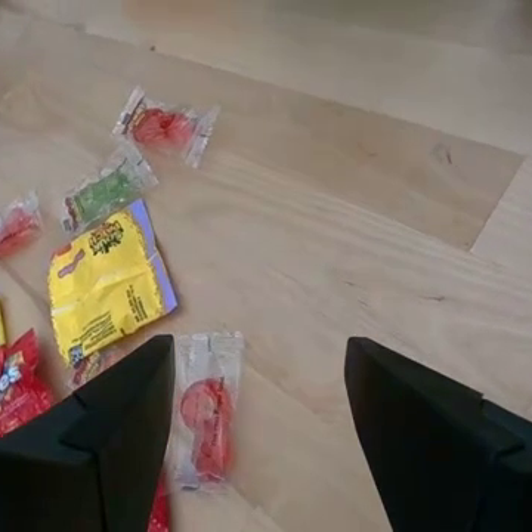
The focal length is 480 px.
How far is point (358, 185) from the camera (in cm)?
23.4
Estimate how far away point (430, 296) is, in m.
0.201
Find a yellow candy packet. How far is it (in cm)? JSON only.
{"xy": [113, 294], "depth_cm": 27.1}
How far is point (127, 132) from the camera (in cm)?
33.0
